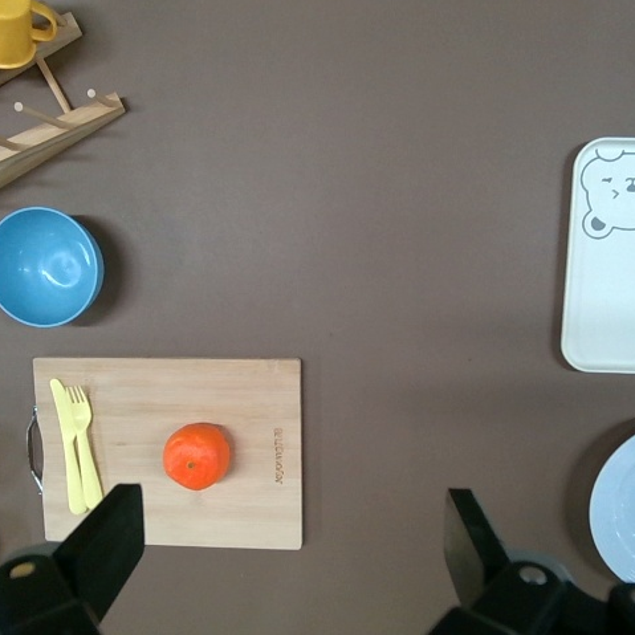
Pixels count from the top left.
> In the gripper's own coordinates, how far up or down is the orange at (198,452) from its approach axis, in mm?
down by 118 millimeters
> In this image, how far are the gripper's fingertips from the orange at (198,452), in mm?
435 millimeters
